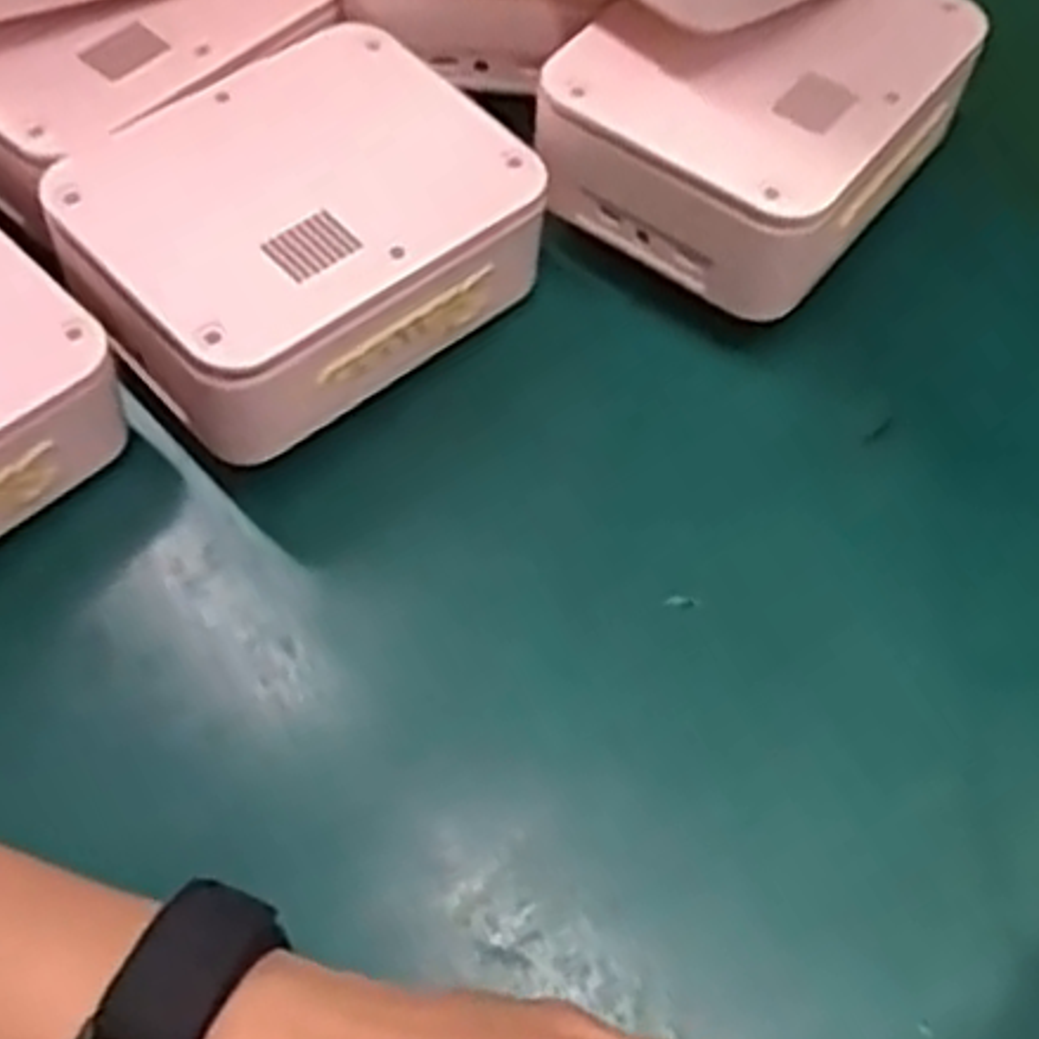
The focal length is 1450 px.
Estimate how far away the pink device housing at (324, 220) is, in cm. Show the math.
Endpoints: (121, 358), (495, 120)
Physical span ≈ 13.6 cm
Span in pixels = √((495 − 121)² + (358 − 120)²) = 443 px
Depth = focal length × physical span ÷ span in pixels = 1450 × 13.6 ÷ 443 = 44.5 cm
